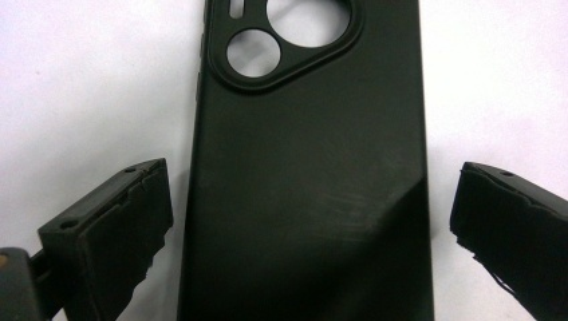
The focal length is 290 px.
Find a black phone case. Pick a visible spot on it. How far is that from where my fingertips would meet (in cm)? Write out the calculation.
Where the fingertips would meet: at (308, 180), depth ~ 11.4 cm
Black phone case: at (306, 245), depth ~ 8.2 cm
Ahead = object depth - fingertip depth = 8.2 - 11.4 = -3.2 cm
Right of the fingertips ~ -0.3 cm
Down from the fingertips ~ 1.6 cm
Distance = sqrt(ahead**2 + right**2 + down**2) = sqrt((-3.2)**2 + (-0.3)**2 + 1.6**2) = 3.6 cm
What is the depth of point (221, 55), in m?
0.095
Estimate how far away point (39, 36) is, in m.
0.103
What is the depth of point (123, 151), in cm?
9.8
